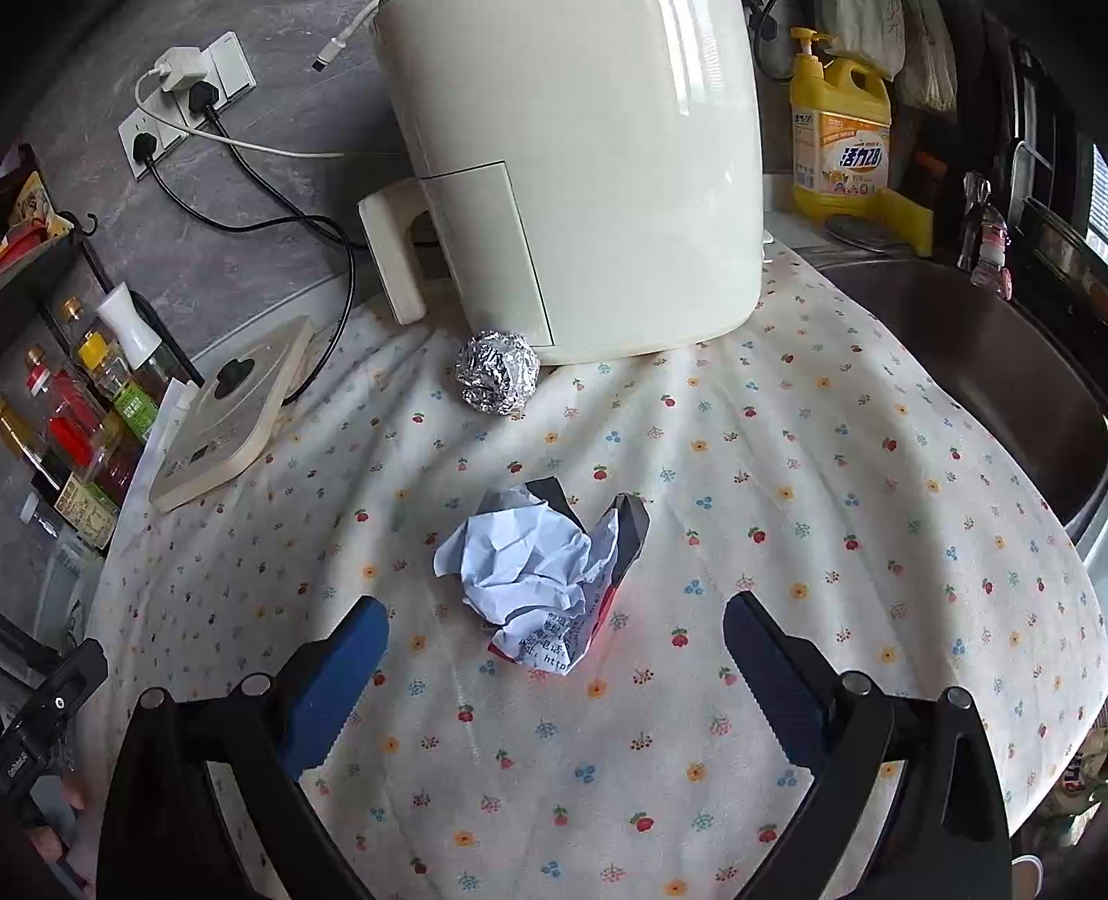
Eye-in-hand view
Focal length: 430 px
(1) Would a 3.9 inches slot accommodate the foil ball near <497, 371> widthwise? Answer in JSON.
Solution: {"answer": true}
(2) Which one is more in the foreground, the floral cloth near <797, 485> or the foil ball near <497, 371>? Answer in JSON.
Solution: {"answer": "floral cloth"}
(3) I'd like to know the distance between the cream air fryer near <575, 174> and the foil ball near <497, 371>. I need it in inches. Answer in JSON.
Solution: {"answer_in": 4.3}
